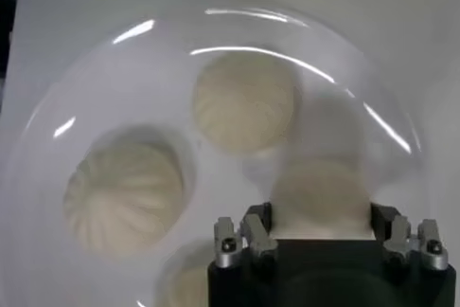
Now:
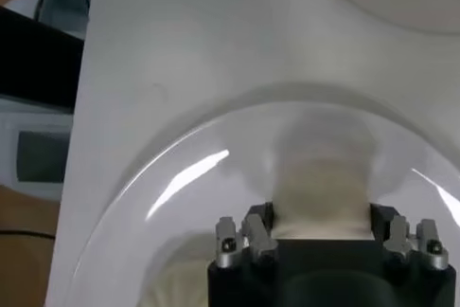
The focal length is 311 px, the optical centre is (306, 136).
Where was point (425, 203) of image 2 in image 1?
[344, 95]
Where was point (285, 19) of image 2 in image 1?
out of view
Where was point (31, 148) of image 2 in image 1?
out of view
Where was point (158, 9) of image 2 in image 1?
out of view
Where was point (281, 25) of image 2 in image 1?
out of view
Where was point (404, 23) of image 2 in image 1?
out of view
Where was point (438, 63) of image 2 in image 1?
out of view
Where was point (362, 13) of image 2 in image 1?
out of view
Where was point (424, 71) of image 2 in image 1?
out of view
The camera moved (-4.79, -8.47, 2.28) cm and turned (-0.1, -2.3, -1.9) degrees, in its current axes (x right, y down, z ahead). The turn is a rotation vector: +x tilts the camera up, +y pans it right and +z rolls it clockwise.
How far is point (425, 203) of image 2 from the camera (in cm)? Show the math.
Same point in image 1: (344, 95)
Lens distortion: small
Without the rotation = (344, 95) rotated by (0.1, 2.3, 1.9) degrees = (358, 96)
Shift in y = 96 - 203 = -107 px
Pixels from centre = 96 - 136 = -40 px
Depth = (focal length * move down - pixels from centre * move ahead) / shift = (311 * (-8.47) - (-40) * 2.28) / (-107) = (-2634.17 - (-91.2)) / (-107) = -2542.97 / (-107) = 23.8 cm
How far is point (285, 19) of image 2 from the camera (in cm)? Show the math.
Same point in image 1: out of view, so can't triangulate
Depth by eye ~ 26.8 cm
